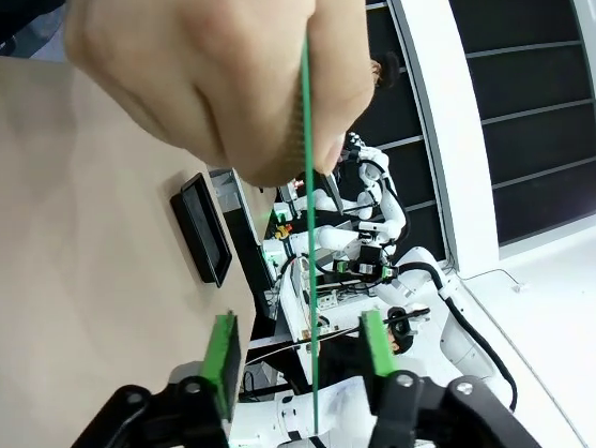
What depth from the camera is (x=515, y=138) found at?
14.452 feet

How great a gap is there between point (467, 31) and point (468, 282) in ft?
10.280

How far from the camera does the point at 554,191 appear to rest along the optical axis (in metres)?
4.607

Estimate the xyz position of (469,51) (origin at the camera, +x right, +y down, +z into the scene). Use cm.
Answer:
(208.4, -210.2, 409.7)

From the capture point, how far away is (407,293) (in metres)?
1.000

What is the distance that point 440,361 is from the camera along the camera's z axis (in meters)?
3.534

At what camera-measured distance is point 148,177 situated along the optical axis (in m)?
0.557

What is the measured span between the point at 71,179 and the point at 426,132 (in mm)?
4589

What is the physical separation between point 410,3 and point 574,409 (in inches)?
173.04

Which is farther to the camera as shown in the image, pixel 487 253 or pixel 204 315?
pixel 487 253

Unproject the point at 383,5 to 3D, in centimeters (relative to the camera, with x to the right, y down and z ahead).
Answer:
(100.9, -258.7, 402.8)

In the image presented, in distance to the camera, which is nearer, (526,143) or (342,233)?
(342,233)

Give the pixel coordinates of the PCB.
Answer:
[309, 230]

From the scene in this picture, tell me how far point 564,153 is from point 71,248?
19.002ft

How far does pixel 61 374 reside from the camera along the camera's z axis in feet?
0.882

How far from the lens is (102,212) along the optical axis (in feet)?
1.338

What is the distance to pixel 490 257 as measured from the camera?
4.666 meters
